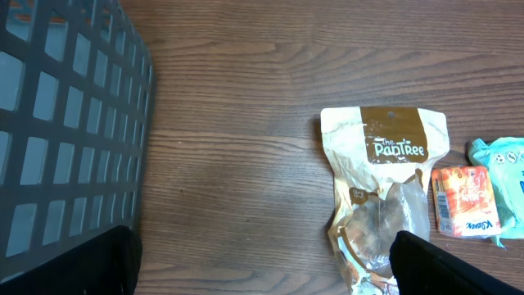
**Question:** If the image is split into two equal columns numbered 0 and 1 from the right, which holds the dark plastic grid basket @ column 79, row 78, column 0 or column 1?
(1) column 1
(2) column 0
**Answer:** 1

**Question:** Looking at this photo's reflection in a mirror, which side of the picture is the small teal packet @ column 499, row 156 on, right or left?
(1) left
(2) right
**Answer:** 1

